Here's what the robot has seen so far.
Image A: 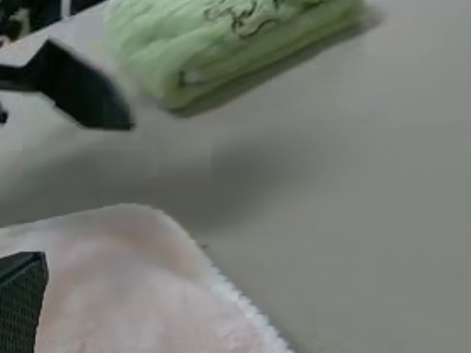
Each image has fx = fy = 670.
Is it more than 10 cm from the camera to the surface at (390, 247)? Yes.
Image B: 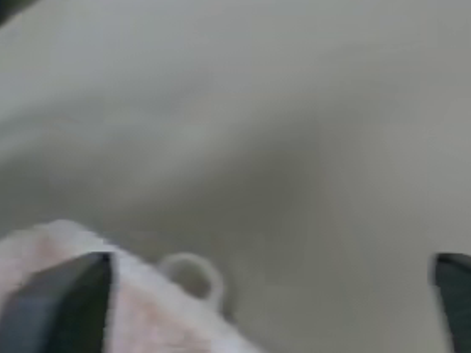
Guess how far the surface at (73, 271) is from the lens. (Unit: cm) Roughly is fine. 9
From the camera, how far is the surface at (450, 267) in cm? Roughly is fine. 10
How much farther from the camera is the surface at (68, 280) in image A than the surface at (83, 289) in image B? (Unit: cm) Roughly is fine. 23
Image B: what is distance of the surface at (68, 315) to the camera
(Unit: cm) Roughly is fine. 8
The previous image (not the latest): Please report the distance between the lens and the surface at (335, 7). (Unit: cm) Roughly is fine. 46
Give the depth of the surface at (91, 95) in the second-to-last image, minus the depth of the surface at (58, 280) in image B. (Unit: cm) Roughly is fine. 26
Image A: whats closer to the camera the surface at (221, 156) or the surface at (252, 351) surface at (252, 351)
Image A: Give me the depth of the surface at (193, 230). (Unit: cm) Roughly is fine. 33
